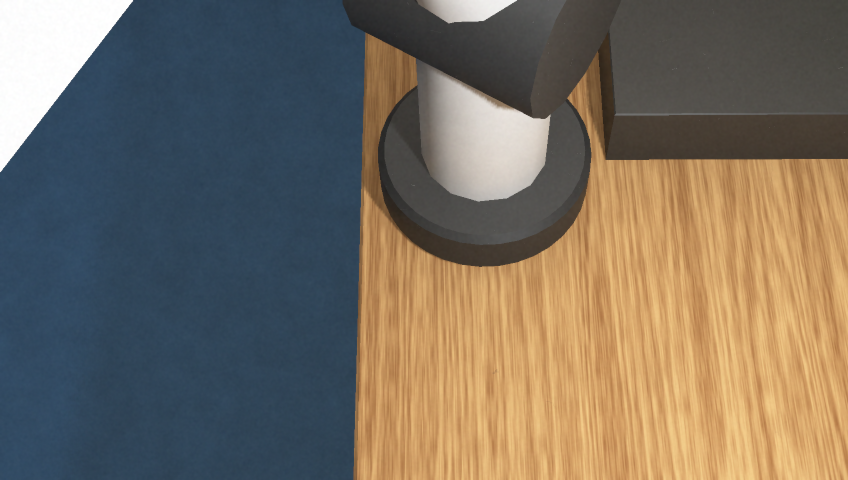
**Question:** Is it point <651, 15> or point <287, 194> that's farther from the camera? Reply in plain English.
**Answer:** For point <651, 15> versus point <287, 194>, the deeper object is point <287, 194>.

**Question:** nearer the camera? point <562, 166> or point <267, 280>
Reply in plain English.
**Answer:** Between point <562, 166> and point <267, 280>, the lens is nearest to point <562, 166>.

**Question:** So how far away from us is point <231, 137> in this picture in cm? Reply in plain English.
**Answer:** By my estimate, point <231, 137> is 181.6 centimetres from the camera.

**Question:** Given point <404, 60> and point <535, 233>, return the one closer to the camera. Reply in plain English.
**Answer:** In the comparison between point <404, 60> and point <535, 233>, the closer to the camera is point <535, 233>.

**Question:** If you stretched a string from point <651, 15> straight to point <535, 233>, how long would it be in cm? Reply in plain English.
**Answer:** The vector from point <651, 15> to point <535, 233> has a length of 16.0 centimetres.

